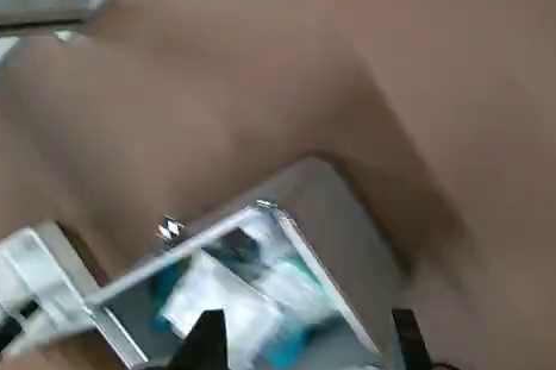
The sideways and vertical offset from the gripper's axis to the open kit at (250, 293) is 7cm to the left and 10cm down.
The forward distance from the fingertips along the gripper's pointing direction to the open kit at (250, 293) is 26cm.
